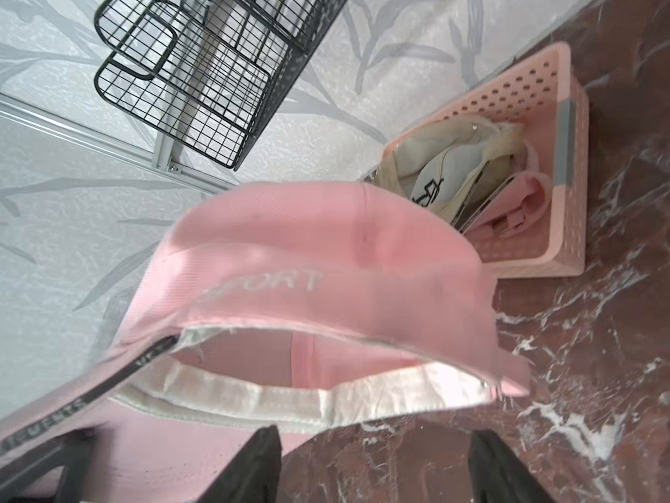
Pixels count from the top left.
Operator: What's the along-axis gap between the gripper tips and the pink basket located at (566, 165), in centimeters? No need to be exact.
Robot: Estimated 22 centimeters.
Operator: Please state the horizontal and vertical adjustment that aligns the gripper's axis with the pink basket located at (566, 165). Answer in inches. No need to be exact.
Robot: Move 7 inches right and 1 inch up.
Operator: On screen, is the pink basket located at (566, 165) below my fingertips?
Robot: No.
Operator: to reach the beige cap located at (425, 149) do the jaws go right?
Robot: yes
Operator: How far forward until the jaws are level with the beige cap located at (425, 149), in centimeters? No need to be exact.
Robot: Roughly 42 centimeters.
